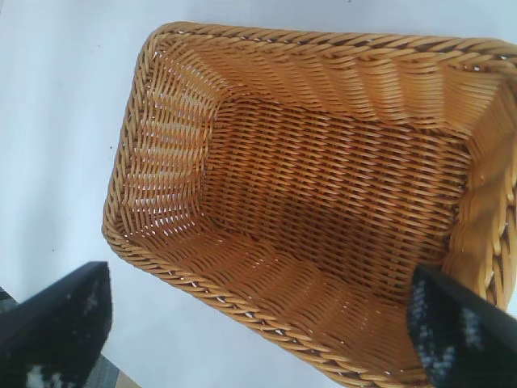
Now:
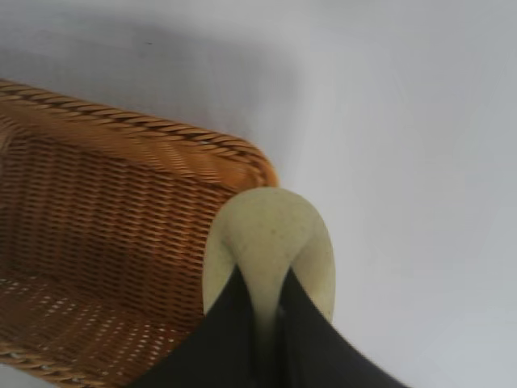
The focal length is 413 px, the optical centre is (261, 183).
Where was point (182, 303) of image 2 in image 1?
[392, 272]
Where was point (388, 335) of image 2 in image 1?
out of view
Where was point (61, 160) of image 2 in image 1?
[265, 119]
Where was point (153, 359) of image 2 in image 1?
[359, 329]
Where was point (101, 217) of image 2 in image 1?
[301, 174]
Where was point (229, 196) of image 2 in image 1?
[453, 143]
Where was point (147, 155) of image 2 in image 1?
[356, 96]
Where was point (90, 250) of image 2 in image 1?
[290, 210]
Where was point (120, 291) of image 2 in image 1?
[320, 254]
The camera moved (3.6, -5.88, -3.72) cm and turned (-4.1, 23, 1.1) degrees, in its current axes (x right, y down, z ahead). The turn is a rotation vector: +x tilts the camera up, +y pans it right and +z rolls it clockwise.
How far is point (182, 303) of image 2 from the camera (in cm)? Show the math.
Same point in image 1: (392, 272)
Lens distortion: small
Corrected for the turn = (392, 272) rotated by (4.1, -23, -1.1) degrees = (223, 237)
Parallax in y = 237 − 303 = -66 px
Pixels from centre = 237 − 183 = 54 px
Depth = (focal length × move down − pixels from centre × move ahead) ÷ parallax = (413 × (-5.88) − 54 × (-3.72)) ÷ (-66) = (-2428.44 − (-200.88)) ÷ (-66) = -2227.56 ÷ (-66) = 33.8 cm
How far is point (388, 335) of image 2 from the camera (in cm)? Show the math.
Same point in image 1: out of view, so can't triangulate
Estimated depth ≈ 32.4 cm
